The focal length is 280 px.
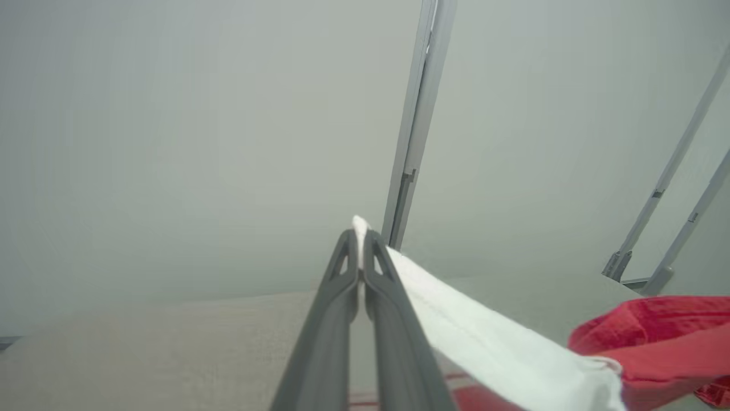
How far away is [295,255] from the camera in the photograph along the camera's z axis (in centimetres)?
69.7

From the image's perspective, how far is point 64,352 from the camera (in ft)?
0.966

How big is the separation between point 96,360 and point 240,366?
6.29 inches

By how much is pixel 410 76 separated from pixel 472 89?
0.161 meters

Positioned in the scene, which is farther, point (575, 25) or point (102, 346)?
point (575, 25)

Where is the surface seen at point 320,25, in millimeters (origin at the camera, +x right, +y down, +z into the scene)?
(-83, -357, 505)

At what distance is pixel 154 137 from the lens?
50.4 cm

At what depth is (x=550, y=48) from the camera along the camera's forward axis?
2.111 feet

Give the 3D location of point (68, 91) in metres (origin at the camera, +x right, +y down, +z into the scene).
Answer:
(-0.496, -0.215, 0.434)

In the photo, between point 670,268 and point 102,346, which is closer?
point 102,346

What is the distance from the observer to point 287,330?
0.361 meters

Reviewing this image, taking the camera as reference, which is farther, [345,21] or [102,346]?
[345,21]

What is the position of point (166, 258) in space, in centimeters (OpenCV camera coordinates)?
(-43.8, 8.5, 60.5)

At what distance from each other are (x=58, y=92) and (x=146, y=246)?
312 millimetres

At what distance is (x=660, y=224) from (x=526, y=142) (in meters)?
0.834

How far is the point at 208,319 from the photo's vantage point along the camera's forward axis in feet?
1.198

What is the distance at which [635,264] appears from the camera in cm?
112.7

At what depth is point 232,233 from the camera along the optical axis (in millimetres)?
625

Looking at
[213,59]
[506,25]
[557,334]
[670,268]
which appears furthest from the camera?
[670,268]

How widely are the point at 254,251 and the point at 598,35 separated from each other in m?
0.996

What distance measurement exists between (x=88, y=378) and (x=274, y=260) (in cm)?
42.2

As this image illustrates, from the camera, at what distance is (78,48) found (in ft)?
1.360

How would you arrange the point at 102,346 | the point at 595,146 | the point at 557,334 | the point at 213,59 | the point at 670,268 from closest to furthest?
the point at 102,346
the point at 557,334
the point at 213,59
the point at 595,146
the point at 670,268
